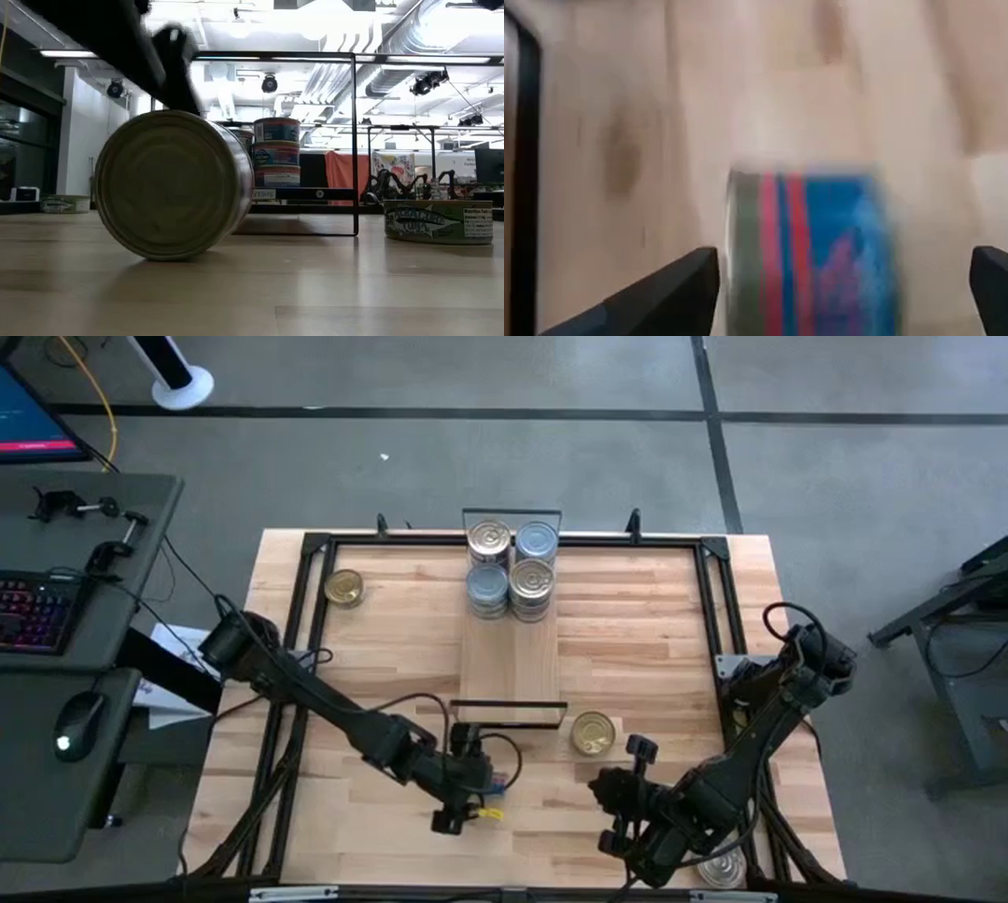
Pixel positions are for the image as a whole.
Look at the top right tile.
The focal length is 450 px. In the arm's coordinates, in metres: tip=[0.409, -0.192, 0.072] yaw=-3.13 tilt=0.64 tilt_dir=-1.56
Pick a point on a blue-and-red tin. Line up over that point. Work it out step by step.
Blue-and-red tin: pixel (810, 300)
Going straight down, the gripper lands at: (848, 271)
Error right in the image ≈ -0.009 m
Error up in the image ≈ -0.007 m
Image right, in the arm's axes = (cos(yaw), sin(yaw)) = (cos(-3.13), sin(-3.13)) = (-1.000, -0.012)
Image up, in the arm's axes = (-sin(yaw), cos(yaw)) = (0.012, -1.000)
Move = error right × image right + error up × image up = -0.009 × (-1.000, -0.012) + (-0.007) × (0.012, -1.000) = (0.009, 0.007) m
Goal = tip + move = (0.409, -0.192) + (0.009, 0.007) = (0.418, -0.185) m
Length of the move = √(0.009² + 0.007²) = 0.011 m
Already lined up (within 0.02 m)? 0.011 < 0.02, so yes
